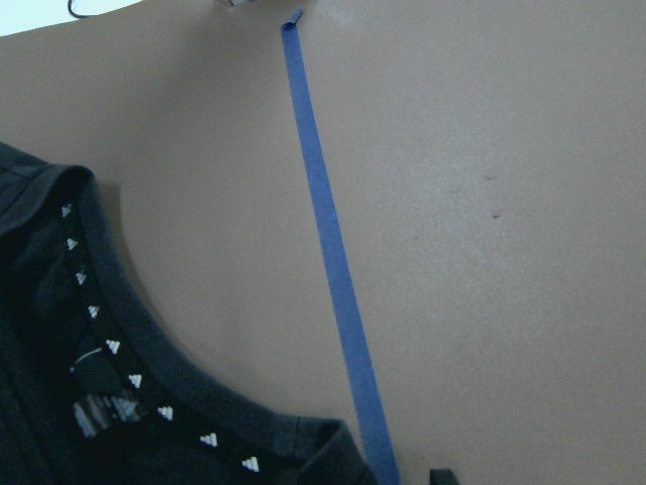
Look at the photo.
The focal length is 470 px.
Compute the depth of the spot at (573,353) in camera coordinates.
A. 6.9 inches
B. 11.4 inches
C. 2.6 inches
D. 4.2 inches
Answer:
A. 6.9 inches
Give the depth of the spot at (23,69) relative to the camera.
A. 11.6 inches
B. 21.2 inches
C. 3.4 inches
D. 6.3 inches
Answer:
A. 11.6 inches
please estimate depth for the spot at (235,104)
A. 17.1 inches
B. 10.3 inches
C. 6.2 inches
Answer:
B. 10.3 inches
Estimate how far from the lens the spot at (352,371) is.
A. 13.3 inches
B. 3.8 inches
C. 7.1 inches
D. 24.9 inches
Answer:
C. 7.1 inches
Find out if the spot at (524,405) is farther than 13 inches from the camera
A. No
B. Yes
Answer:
A. No
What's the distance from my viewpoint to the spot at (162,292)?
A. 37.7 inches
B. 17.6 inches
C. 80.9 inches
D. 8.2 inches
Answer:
D. 8.2 inches
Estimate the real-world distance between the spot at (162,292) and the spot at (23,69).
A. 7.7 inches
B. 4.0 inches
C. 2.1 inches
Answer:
A. 7.7 inches
